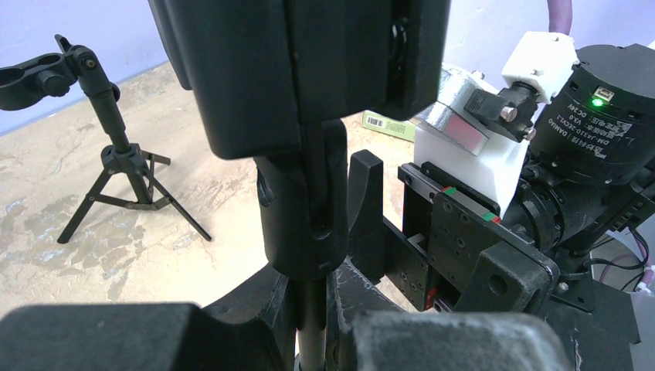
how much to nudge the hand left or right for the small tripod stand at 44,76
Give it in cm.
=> 20.3 to the left
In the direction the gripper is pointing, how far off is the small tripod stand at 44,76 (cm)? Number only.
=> 14.1
